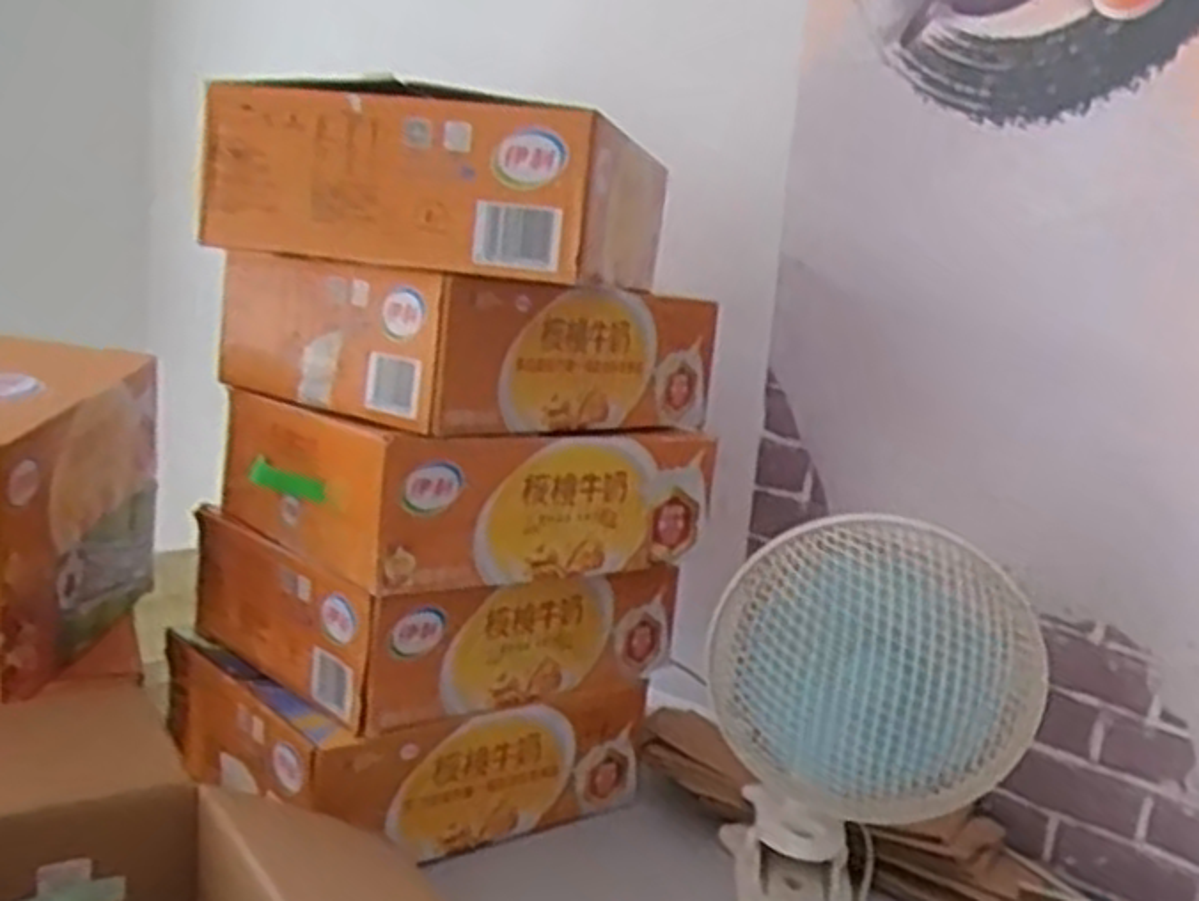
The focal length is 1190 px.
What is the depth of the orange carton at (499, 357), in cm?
97.4
